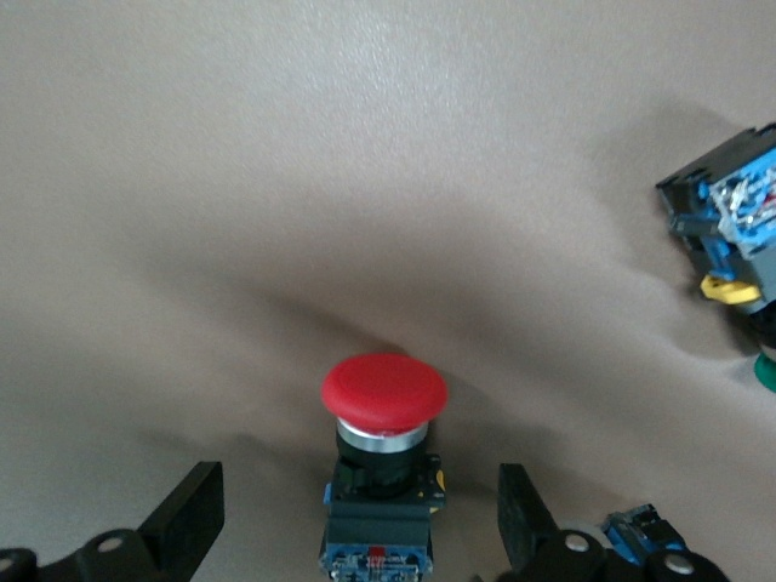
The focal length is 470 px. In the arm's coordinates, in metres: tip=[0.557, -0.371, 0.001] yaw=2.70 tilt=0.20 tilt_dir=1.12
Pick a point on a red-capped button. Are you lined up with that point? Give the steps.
Red-capped button: pixel (384, 450)
Spot straight below the gripper: (362, 473)
Gap right in the picture ≈ 0.008 m
Gap up in the picture ≈ 0.024 m
Picture right, in the arm's axes = (cos(yaw), sin(yaw)) = (cos(2.70), sin(2.70)) = (-0.904, 0.427)
Picture up, in the arm's axes = (-sin(yaw), cos(yaw)) = (-0.427, -0.904)
Move = gap right × picture right + gap up × picture up = 0.008 × (-0.904, 0.427) + 0.024 × (-0.427, -0.904) = (-0.017, -0.018) m
Goal = tip + move = (0.557, -0.371) + (-0.017, -0.018) = (0.540, -0.389) m
Length of the move = √((-0.017)² + (-0.018)²) = 0.025 m
Lined up (within 0.02 m)? 0.025 ≥ 0.02, so no
